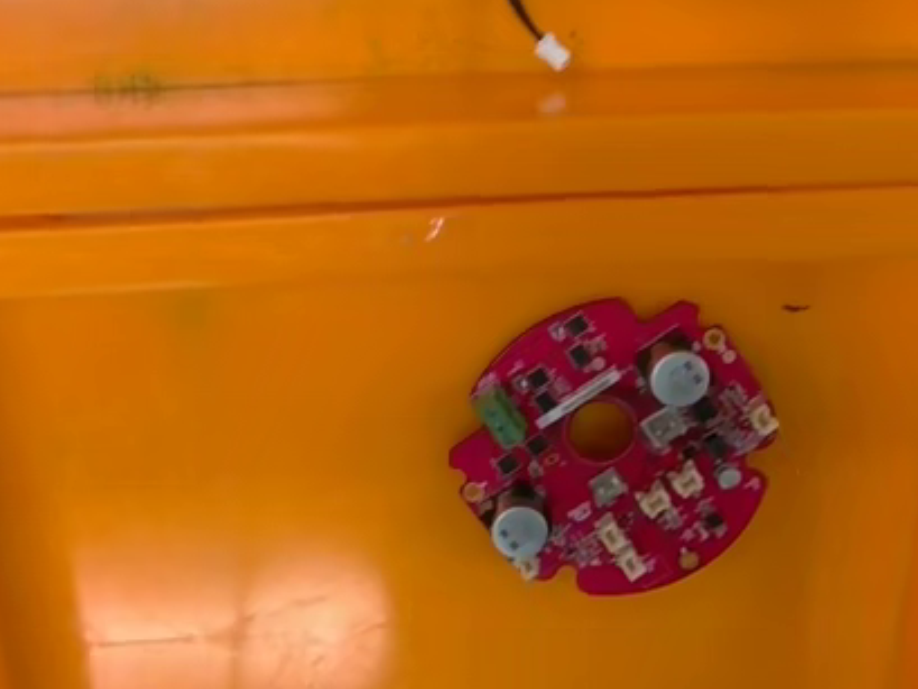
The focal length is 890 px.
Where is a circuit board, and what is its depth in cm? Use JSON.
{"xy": [690, 418], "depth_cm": 25.9}
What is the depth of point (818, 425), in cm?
27.2
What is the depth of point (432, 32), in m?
0.231
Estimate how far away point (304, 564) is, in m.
0.281
